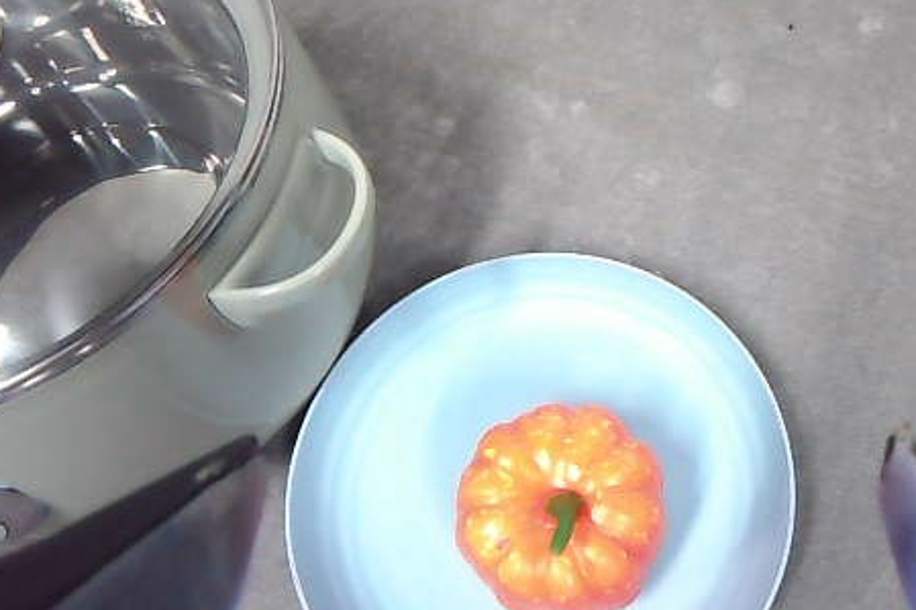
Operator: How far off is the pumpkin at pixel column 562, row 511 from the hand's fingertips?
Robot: 19.6 centimetres
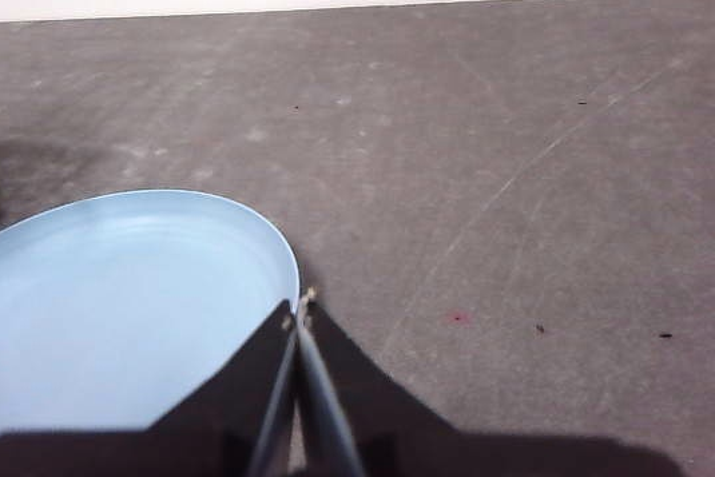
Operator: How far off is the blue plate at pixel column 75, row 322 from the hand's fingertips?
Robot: 21.7 centimetres
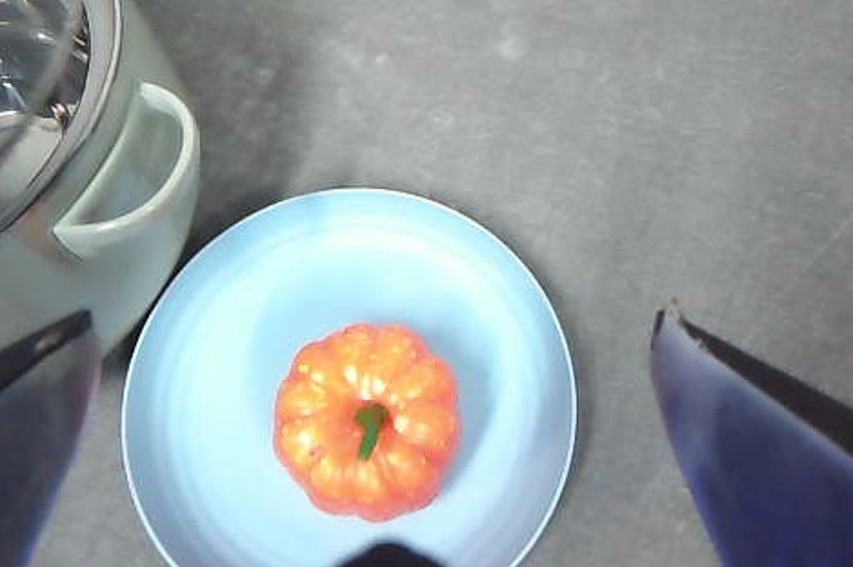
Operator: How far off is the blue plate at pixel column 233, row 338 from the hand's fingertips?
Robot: 28.0 centimetres
